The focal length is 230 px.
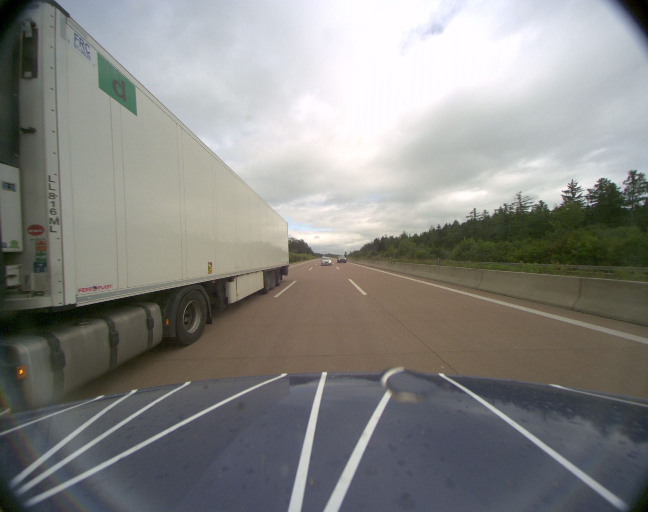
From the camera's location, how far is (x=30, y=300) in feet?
6.41

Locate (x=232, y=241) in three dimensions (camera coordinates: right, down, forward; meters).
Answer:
(-2.48, -0.45, 6.08)

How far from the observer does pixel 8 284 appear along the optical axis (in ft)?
5.95

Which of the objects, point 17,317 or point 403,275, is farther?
point 403,275

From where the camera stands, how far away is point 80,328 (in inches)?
112

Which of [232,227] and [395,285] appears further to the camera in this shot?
[395,285]

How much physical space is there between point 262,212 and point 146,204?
6040 mm

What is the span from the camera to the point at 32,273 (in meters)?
2.00

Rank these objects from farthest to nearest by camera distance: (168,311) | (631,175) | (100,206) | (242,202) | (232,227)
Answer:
(631,175)
(242,202)
(232,227)
(168,311)
(100,206)

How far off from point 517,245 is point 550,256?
14.6 meters

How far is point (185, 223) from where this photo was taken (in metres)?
4.05

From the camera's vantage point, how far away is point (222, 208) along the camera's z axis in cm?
557

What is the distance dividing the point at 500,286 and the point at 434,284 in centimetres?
350

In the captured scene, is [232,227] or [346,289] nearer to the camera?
[232,227]

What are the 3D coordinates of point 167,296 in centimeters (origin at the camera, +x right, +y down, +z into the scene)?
(-247, 59, 357)

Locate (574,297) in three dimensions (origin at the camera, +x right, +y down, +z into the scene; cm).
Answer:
(624, 97, 569)

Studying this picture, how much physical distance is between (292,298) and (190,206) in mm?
5661

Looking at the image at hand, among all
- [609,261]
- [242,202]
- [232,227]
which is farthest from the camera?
[609,261]

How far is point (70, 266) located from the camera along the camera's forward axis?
2.25m

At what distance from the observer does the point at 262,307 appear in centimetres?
774

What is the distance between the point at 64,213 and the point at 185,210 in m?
1.87

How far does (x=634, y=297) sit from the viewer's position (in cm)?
464

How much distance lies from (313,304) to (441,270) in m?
8.14
